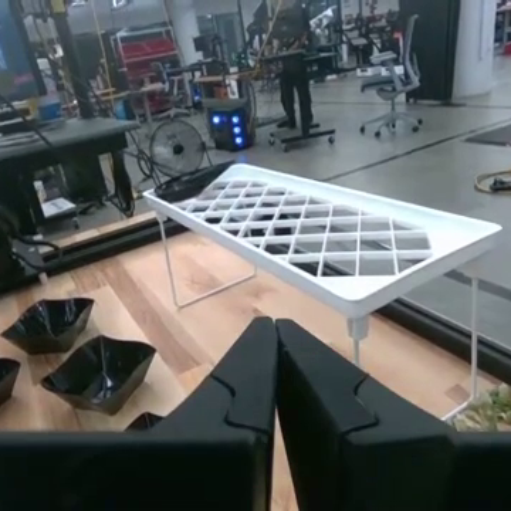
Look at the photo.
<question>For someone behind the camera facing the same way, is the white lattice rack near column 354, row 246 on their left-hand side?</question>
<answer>No</answer>
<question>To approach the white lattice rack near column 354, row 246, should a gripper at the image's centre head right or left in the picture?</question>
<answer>Right</answer>
